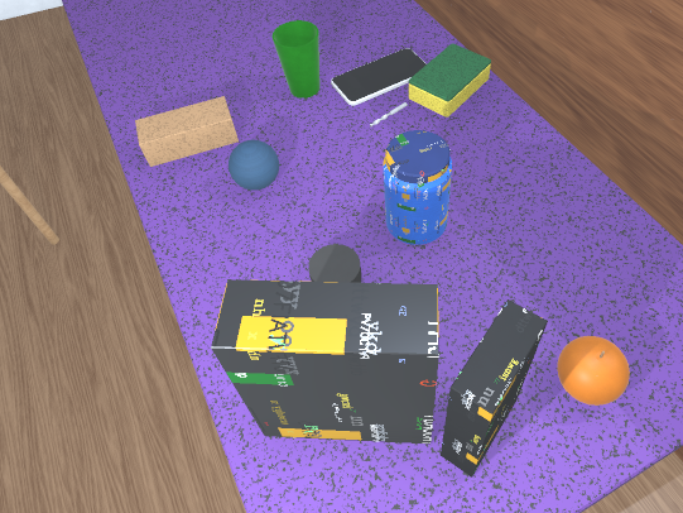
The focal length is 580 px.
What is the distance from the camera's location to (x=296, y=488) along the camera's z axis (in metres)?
0.569

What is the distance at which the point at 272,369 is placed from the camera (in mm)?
458

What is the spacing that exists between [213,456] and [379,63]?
984mm

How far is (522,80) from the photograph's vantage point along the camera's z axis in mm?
1210

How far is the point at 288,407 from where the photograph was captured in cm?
52.5

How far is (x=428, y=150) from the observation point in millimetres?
627

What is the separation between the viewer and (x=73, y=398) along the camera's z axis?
1.518 meters

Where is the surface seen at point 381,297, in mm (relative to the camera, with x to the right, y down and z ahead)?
(31, 31, 443)

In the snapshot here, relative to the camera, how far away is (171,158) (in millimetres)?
831

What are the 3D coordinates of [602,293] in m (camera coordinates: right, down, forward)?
(0.298, 0.042, 0.652)

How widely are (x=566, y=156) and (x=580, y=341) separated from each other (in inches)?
12.27

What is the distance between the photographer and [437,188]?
0.629m

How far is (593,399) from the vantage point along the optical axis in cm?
55.1

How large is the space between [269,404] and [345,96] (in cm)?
51.6

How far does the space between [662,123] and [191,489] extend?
1223 mm

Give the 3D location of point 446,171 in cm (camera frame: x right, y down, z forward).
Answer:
(11.5, -9.4, 63.0)

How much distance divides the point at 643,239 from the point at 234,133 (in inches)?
22.08
